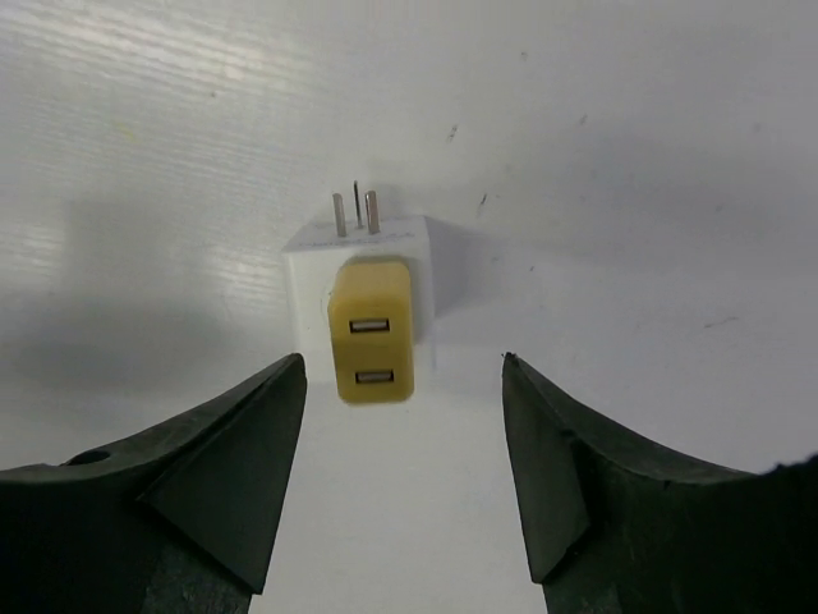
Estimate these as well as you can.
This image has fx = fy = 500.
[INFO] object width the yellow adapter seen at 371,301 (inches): 1
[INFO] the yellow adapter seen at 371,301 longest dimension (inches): 2
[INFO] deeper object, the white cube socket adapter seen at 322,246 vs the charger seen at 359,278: white cube socket adapter
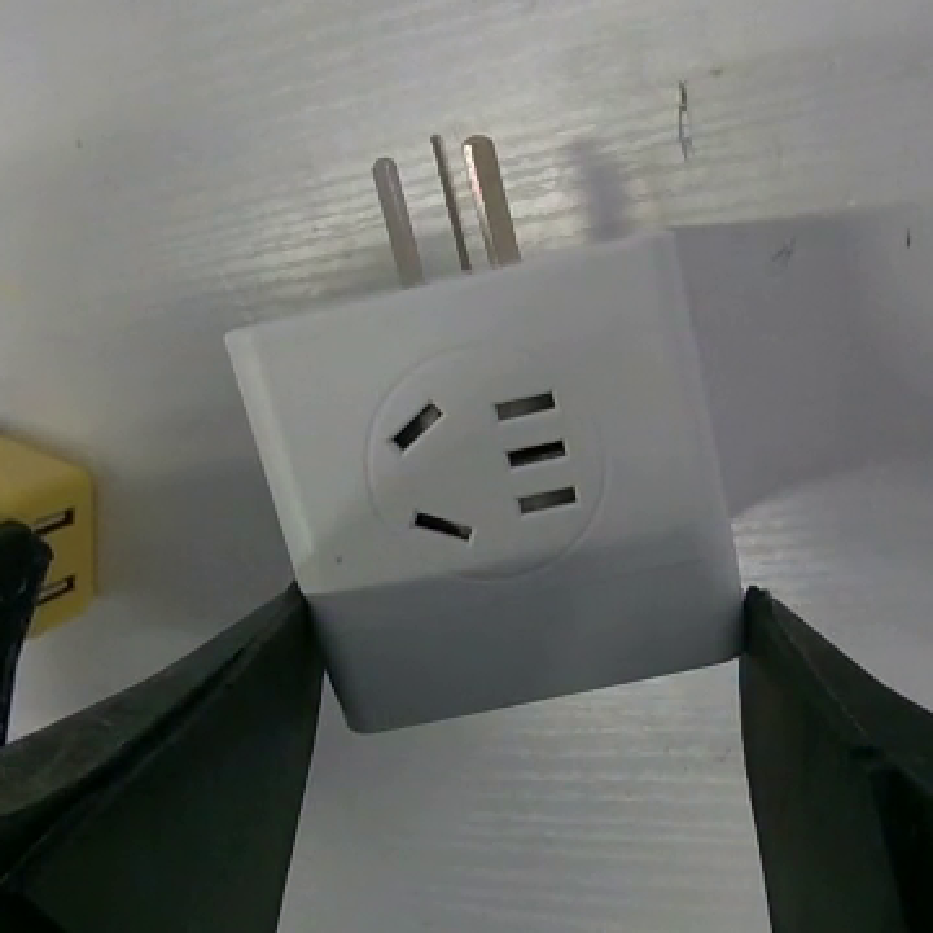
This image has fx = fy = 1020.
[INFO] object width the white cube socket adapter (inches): 2
